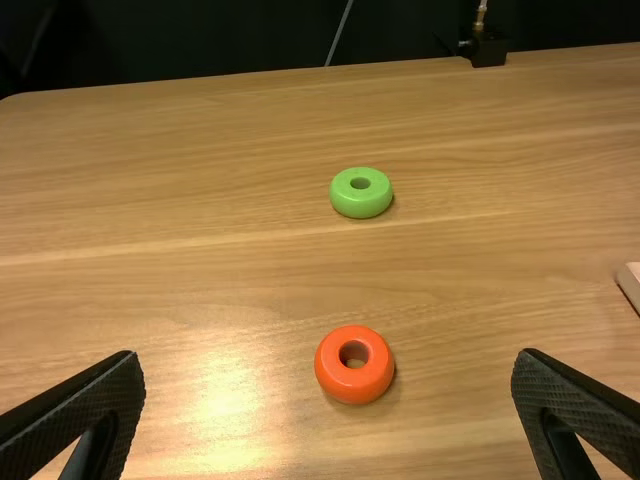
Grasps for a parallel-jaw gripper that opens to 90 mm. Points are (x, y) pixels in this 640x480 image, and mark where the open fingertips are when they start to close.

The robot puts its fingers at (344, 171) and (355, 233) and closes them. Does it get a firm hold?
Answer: Yes

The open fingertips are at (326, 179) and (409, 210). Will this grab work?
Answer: Yes

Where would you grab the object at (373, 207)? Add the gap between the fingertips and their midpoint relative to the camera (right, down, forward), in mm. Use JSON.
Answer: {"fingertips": [[317, 198], [404, 199]], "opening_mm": 73, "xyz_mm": [31, -33, 331]}

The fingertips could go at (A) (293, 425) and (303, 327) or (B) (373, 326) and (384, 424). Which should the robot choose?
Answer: B

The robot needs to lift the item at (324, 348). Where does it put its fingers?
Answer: [[296, 368], [411, 373]]

